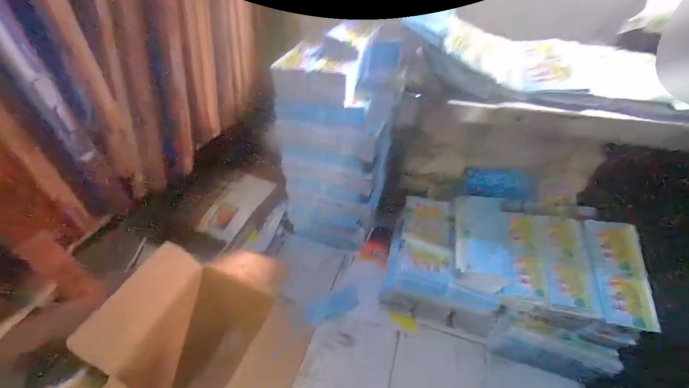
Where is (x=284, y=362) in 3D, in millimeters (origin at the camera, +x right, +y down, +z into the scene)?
(-199, 561, 992)

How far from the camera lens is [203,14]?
2.654 ft

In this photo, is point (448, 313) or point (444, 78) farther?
point (448, 313)

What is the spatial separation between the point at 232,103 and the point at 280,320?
0.780m

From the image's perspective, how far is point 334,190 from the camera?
1193 millimetres

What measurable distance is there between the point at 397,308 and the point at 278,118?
0.834 metres

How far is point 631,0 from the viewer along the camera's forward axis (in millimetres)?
920

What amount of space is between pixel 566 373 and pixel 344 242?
82.4 centimetres

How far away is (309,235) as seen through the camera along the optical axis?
4.275 feet

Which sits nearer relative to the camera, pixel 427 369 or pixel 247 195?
pixel 427 369

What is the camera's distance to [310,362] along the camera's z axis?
102.7 centimetres

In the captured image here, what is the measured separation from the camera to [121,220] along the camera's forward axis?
2.410 ft

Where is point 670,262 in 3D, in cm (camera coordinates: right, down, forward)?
(87.8, 18.4, 80.4)

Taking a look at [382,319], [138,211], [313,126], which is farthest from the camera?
[382,319]

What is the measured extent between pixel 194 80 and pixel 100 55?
26.1 cm

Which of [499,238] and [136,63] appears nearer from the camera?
[136,63]

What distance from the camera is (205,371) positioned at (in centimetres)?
89.5

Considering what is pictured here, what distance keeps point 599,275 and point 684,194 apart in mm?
290

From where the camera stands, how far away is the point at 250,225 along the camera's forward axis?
1.348 meters

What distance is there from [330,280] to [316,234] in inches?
7.90

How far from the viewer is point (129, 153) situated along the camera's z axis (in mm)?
700

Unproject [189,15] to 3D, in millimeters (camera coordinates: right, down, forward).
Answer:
(-400, -460, 767)

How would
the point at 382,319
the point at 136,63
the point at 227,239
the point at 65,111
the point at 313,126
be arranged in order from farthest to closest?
1. the point at 227,239
2. the point at 382,319
3. the point at 313,126
4. the point at 136,63
5. the point at 65,111
